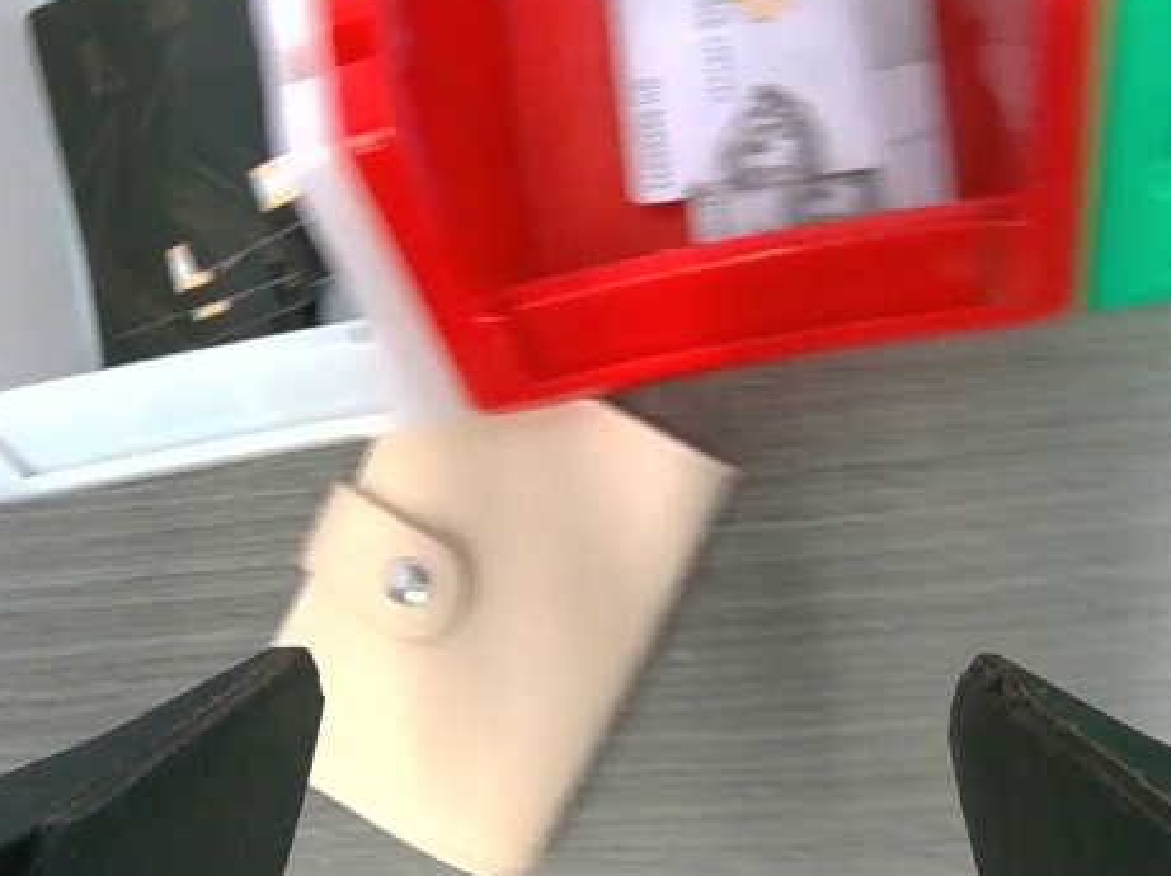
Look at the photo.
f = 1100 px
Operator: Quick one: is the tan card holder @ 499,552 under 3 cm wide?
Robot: No.
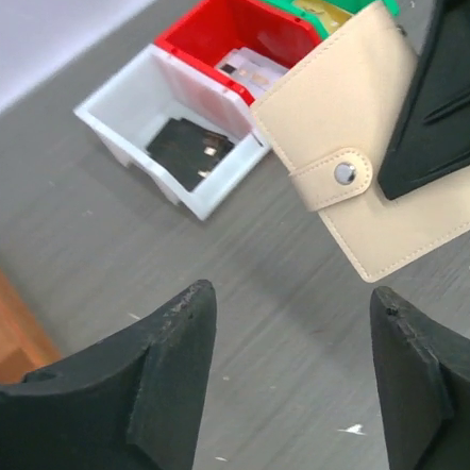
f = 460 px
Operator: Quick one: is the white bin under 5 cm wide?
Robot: No.
